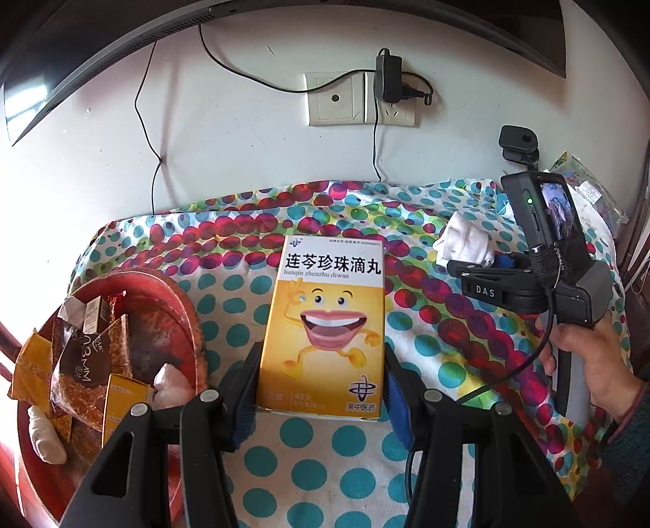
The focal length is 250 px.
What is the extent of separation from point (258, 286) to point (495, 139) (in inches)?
19.66

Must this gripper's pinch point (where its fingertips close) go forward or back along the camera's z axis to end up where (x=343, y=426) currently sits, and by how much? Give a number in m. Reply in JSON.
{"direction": "forward", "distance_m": 0.030}

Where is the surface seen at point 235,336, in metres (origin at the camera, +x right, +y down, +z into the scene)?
(-0.080, 0.052, 0.218)

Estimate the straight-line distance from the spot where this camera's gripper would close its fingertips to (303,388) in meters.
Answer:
0.041

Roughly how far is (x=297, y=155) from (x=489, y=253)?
302 mm

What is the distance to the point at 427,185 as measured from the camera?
41.2cm

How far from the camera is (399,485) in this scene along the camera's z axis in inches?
4.87

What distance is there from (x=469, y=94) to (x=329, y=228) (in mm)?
351

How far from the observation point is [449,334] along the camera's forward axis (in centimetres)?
20.7

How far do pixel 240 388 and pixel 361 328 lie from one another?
0.054m

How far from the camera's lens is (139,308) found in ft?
0.795

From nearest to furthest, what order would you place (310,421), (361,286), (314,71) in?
(361,286)
(310,421)
(314,71)

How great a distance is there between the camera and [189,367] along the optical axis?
19.4cm

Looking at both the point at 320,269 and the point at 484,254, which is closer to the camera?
the point at 320,269

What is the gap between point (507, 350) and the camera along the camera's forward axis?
186 millimetres

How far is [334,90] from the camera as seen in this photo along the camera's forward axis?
0.905 ft

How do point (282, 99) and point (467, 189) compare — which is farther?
point (467, 189)

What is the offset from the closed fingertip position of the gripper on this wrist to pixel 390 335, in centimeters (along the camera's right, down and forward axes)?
(6.2, 1.4, 8.2)

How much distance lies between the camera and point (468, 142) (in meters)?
0.347

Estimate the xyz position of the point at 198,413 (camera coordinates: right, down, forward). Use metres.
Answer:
(-0.037, 0.040, 0.061)

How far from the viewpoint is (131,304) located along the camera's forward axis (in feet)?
0.806

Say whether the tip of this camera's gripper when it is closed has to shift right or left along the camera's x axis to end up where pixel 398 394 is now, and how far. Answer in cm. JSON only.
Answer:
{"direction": "right", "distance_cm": 2.7}

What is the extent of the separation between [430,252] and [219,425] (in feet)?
0.952

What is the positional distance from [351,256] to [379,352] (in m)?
0.047

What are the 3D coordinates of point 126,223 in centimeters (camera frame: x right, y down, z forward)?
(-35.1, -10.3, 34.1)

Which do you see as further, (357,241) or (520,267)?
(520,267)

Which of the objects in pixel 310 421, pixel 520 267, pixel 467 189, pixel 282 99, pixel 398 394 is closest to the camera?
pixel 398 394
